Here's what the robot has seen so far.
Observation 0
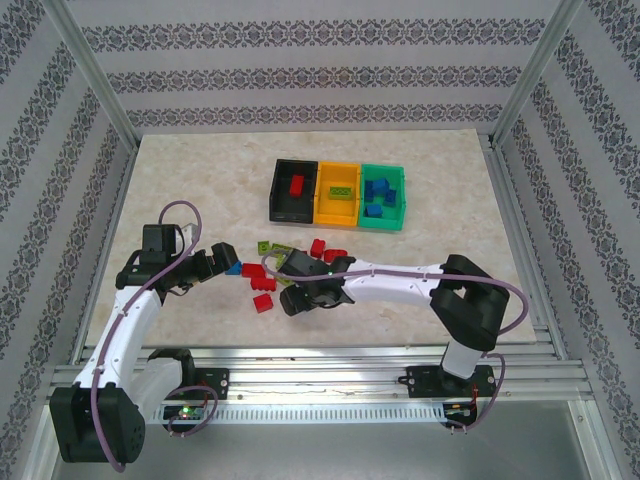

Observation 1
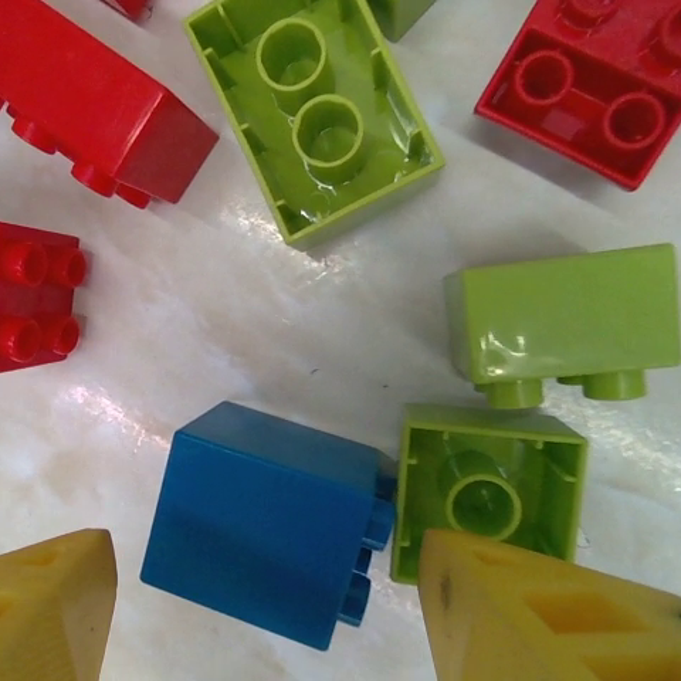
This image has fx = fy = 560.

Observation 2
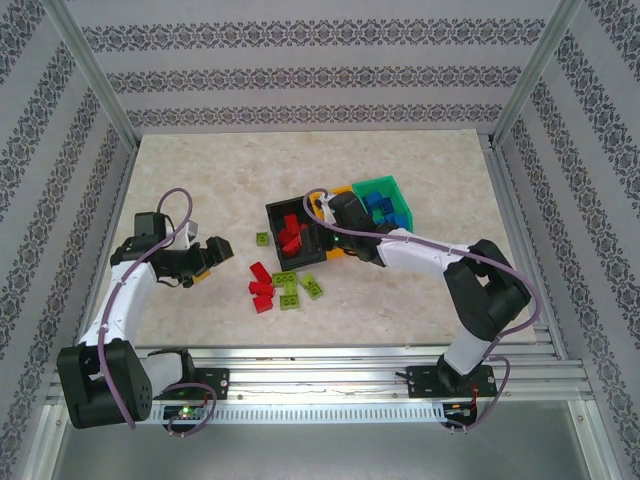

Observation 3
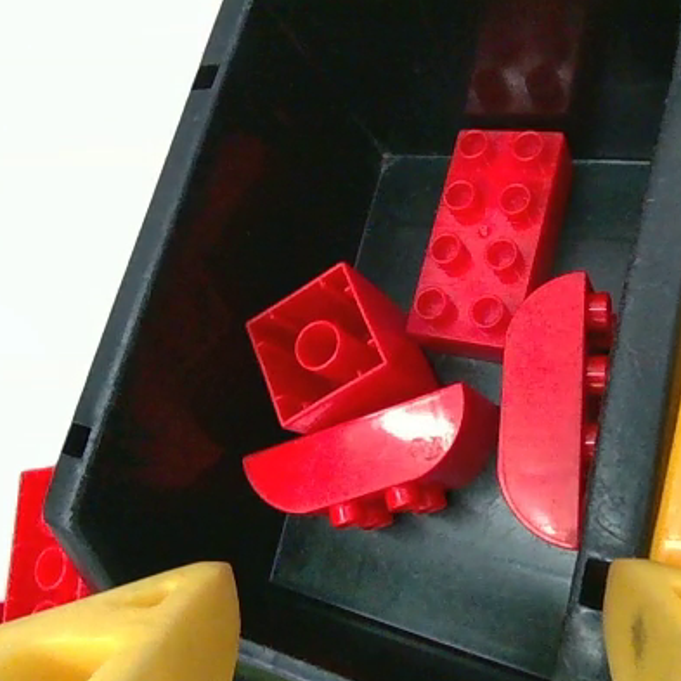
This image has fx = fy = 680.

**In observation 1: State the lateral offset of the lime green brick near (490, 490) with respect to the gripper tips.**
4.3 centimetres to the right, approximately.

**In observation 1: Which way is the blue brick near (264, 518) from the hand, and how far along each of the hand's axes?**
To get to the blue brick near (264, 518): 0.1 centimetres to the left, 0.0 centimetres up and 0.9 centimetres forward.

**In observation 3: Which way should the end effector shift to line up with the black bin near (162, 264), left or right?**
Left for the black bin near (162, 264).

